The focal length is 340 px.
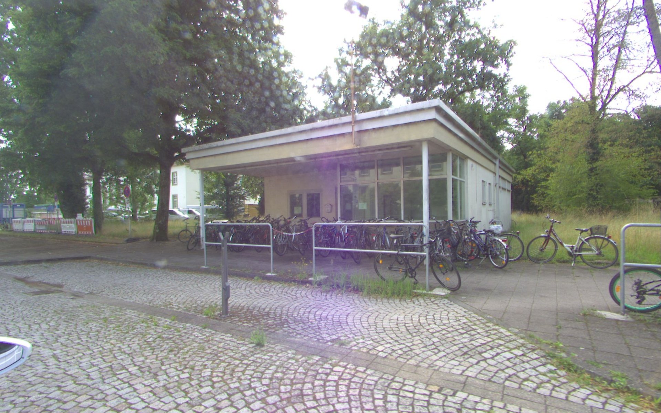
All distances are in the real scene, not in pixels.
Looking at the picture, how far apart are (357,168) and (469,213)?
4.06 metres

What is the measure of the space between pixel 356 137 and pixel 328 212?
5.81 m

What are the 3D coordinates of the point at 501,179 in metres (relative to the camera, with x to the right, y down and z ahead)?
(9.25, -1.75, 18.33)

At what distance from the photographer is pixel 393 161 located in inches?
447

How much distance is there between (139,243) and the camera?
16.1 meters

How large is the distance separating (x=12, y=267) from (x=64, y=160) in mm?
16632

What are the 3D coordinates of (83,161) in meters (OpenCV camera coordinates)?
(-16.45, -3.26, 22.45)

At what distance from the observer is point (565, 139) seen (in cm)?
2425

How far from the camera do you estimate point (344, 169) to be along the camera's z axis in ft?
38.7

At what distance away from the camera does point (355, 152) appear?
975 centimetres

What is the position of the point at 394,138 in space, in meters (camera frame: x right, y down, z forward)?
(1.61, -1.82, 8.56)

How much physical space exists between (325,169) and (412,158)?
155 inches

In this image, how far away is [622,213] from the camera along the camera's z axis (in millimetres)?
20587

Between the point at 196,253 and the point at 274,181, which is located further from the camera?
the point at 274,181

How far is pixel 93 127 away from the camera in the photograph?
15212mm

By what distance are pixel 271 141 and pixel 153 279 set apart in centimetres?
511

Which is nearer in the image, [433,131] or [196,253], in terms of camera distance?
[433,131]

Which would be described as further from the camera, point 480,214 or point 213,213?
point 213,213

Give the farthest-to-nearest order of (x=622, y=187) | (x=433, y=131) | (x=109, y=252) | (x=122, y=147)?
(x=622, y=187) → (x=122, y=147) → (x=109, y=252) → (x=433, y=131)

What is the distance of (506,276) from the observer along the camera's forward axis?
272 inches

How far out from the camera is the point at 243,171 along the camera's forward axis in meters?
14.1

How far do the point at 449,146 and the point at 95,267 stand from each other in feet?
36.7

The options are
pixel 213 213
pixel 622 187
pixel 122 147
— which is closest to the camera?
pixel 122 147
